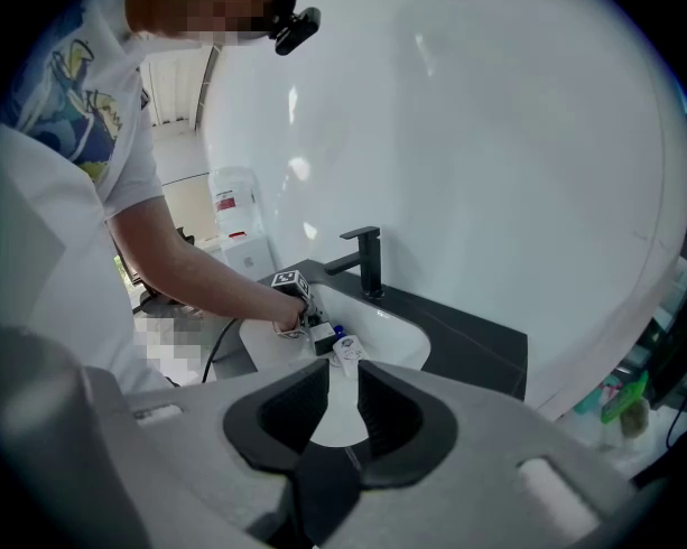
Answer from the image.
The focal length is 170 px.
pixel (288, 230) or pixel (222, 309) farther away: pixel (288, 230)
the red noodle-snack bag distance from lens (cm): red noodle-snack bag not found
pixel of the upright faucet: (367, 262)
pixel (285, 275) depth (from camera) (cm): 44.5
